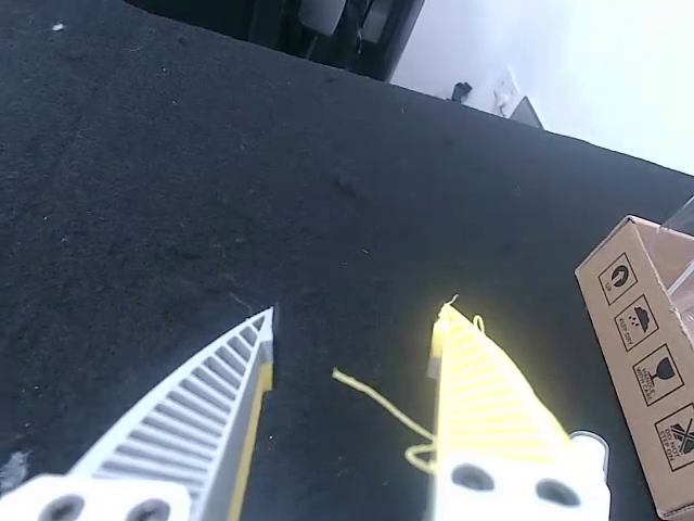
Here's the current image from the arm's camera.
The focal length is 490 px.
Tell me which of the spot at [103, 371] and the spot at [271, 237] sits nearer to the lens. Reply in plain English.
The closer one is the spot at [103, 371].
Now find how far the spot at [529, 178] is from the spot at [103, 371]. Measure in centimetres. Reply in plain English.
Close to 33.2 cm.
Does the gap between the lens and the spot at [124, 385] exceed 40 cm?
No
Identify whichever of the spot at [560, 156] and the spot at [22, 46] lies farther from the camera. Reply in plain English.
It would be the spot at [560, 156].
Camera-to-spot at [268, 262] range, in centimetres? Reply in plain English.
Roughly 25.3 cm from the viewpoint.
